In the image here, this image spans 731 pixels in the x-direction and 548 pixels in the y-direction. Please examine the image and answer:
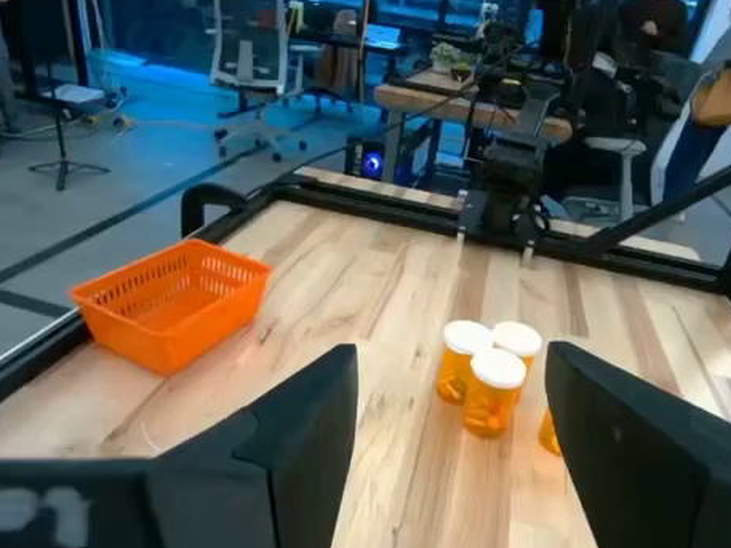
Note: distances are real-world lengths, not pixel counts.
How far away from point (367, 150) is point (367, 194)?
174.3cm

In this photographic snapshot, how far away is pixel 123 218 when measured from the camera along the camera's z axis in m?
2.563

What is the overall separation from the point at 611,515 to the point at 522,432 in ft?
1.305

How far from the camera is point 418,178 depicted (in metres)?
2.785

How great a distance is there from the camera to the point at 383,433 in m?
0.428

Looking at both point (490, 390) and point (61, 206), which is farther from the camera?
point (61, 206)

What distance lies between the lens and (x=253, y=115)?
160.17 inches

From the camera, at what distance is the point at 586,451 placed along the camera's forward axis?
8.2 centimetres

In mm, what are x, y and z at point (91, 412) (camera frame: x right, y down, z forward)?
(-212, 108, 420)

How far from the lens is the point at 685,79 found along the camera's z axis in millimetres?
1751

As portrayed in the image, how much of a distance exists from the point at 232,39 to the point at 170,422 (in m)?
3.317

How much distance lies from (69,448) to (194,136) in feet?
12.197

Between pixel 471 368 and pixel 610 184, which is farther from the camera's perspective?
pixel 610 184

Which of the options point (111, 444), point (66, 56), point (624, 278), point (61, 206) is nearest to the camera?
point (111, 444)

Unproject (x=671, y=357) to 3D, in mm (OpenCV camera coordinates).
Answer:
(357, 97, 573)

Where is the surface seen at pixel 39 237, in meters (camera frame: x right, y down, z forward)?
(-1.383, -0.157, 2.320)

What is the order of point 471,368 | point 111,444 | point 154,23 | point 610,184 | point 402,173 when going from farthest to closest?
point 154,23, point 402,173, point 610,184, point 471,368, point 111,444

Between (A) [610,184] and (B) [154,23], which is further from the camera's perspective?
(B) [154,23]

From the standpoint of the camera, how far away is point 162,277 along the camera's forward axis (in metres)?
0.553

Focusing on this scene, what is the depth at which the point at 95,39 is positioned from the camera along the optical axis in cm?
447.6

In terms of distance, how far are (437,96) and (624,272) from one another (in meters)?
1.379

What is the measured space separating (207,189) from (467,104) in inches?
54.49

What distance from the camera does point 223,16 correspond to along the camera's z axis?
3.224m
